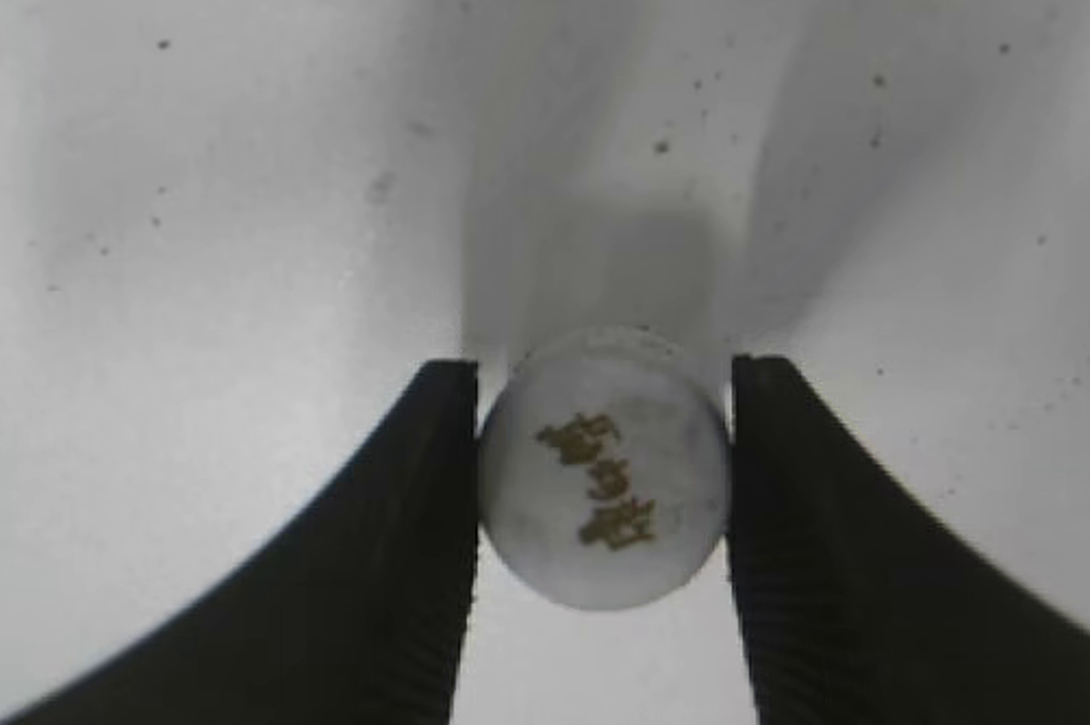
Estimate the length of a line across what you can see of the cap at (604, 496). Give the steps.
Real size ≈ 3.1 cm
Opposite edges: (604, 331), (604, 611)
Size in pixels = 611 - 331 = 280 px
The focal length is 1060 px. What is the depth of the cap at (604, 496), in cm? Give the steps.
Distance = focal length · real size / size in pixels = 1060 · 3.1 / 280 = 11.7 cm
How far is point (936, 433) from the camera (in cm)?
13.3
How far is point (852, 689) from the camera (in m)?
0.07
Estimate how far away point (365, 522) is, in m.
0.08
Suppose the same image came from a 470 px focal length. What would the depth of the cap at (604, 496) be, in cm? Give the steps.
Distance = focal length · real size / size in pixels = 470 · 3.1 / 280 = 5.2 cm
